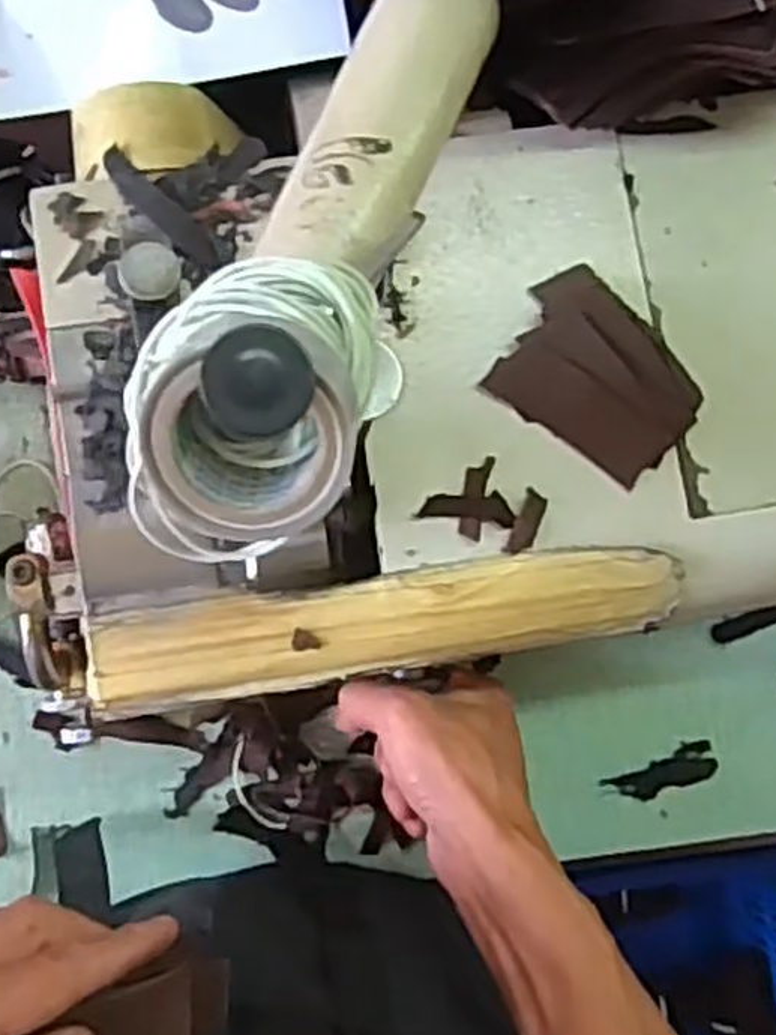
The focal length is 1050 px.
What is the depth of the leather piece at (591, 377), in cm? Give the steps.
Edge pixels: (530, 294), (698, 413)
Physical span ≈ 8.5 cm
Span in the image = √((698 - 530)² + (413 - 294)²) = 206 px
Depth = focal length × physical span / span in the image = 1050 × 8.5 / 206 = 43.3 cm
